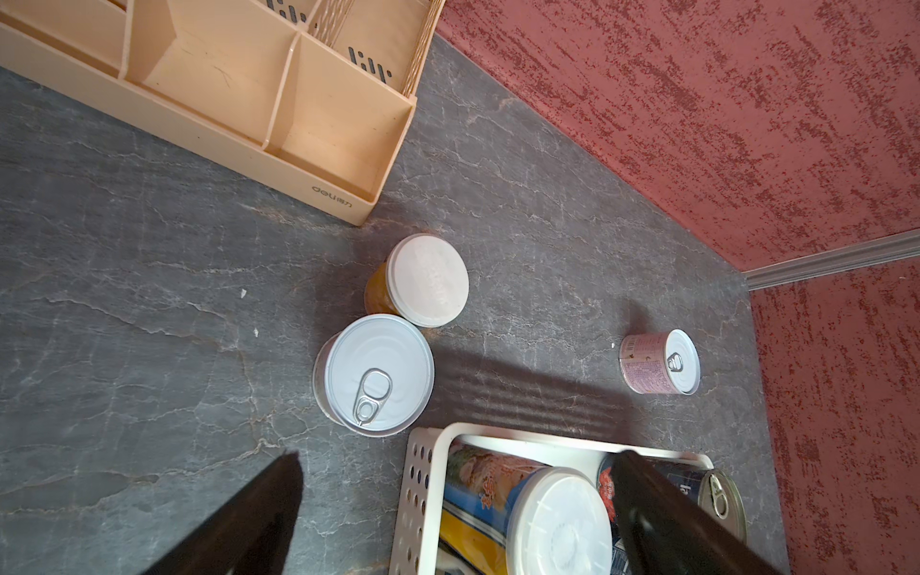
Along where the gripper points, the separation between its tips and the basket at pixel column 298, row 136 is twenty-four centimetres.
The distance separating the small can at pixel column 659, row 360 from the fingertips is thirty-nine centimetres.
The TCP must translate sideways to align with the basket at pixel column 298, row 136, by fourteen centimetres to the left.
In the camera picture, the jaws need to travel toward the basket at pixel column 298, row 136 by going up.
